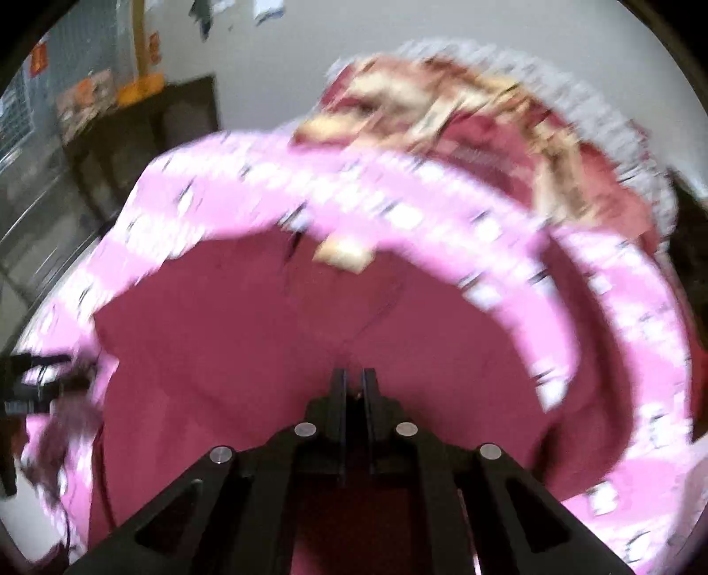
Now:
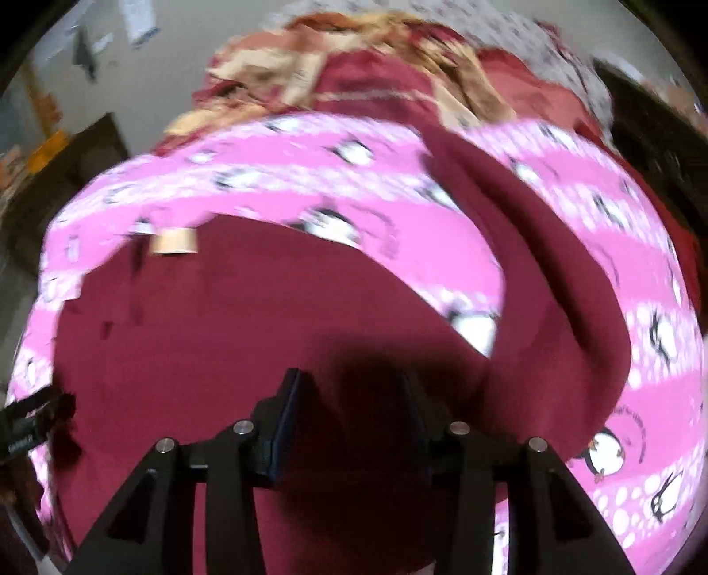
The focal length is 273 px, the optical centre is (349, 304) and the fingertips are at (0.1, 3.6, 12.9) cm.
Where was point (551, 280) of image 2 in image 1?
[602, 368]
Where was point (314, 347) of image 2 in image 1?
[440, 382]
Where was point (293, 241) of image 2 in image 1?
[449, 297]
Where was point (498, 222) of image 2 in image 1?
[578, 321]
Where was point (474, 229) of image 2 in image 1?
[562, 320]
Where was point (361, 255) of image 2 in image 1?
[493, 324]
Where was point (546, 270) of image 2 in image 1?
[600, 361]
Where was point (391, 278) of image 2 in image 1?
[508, 346]
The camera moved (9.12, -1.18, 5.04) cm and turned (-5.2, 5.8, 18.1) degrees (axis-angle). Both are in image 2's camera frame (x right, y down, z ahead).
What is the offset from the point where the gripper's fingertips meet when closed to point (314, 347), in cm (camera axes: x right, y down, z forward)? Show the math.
Same point in image 1: (440, 382)
Lens distortion: too large to triangulate
Depth by eye ≈ 14.3 cm
Right of the camera = (x − centre x) × depth ÷ focal length = (314 − 349) × 14.3 ÷ 273 = -1.8 cm
Down from the camera = (y − centre y) × depth ÷ focal length = (347 − 304) × 14.3 ÷ 273 = 2.3 cm
From the fingertips = (right, down, depth) − fingertips = (-1.8, 2.3, 14.3) − (0.1, 3.6, 12.9) = (-1.9, -1.3, 1.4) cm
Between the fingers? no
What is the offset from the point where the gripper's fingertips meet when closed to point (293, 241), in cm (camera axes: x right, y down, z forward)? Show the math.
Same point in image 1: (449, 297)
Lens distortion: too large to triangulate
Depth by eye ≈ 15.6 cm
Right of the camera = (x − centre x) × depth ÷ focal length = (293 − 349) × 15.6 ÷ 273 = -3.2 cm
Down from the camera = (y − centre y) × depth ÷ focal length = (241 − 304) × 15.6 ÷ 273 = -3.6 cm
From the fingertips = (right, down, depth) − fingertips = (-3.2, -3.6, 15.6) − (0.1, 3.6, 12.9) = (-3.3, -7.2, 2.7) cm
Between the fingers? no
